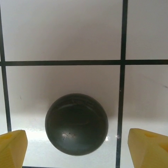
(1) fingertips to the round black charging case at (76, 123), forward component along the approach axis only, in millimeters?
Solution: 12
